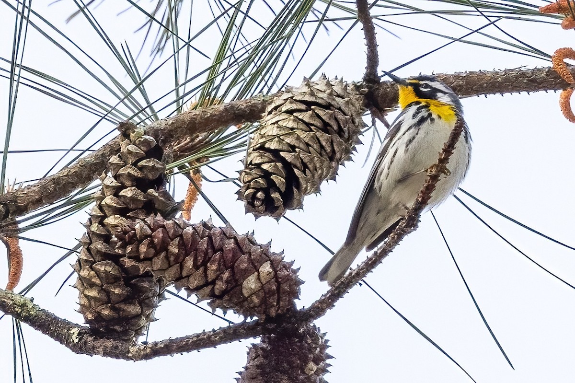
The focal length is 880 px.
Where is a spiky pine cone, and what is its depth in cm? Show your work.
Location: (104, 248)
Edge pixels: (108, 334), (137, 129)
Size in the image = sqrt((137 - 108)**2 + (334 - 129)**2) = 207 px
True size ~ 10.2 cm
Distance = focal length * true size / size in the image = 880 * 10.2 / 207 = 43.4 cm
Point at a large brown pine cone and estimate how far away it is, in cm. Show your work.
Location: (167, 253)
Edge pixels: (88, 222), (293, 304)
Size in the image = sqrt((293 - 88)**2 + (304 - 222)**2) = 221 px
True size ~ 10.6 cm
Distance = focal length * true size / size in the image = 880 * 10.6 / 221 = 42.2 cm
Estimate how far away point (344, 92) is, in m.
0.506
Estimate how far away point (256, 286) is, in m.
0.404
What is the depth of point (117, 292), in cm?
42.8
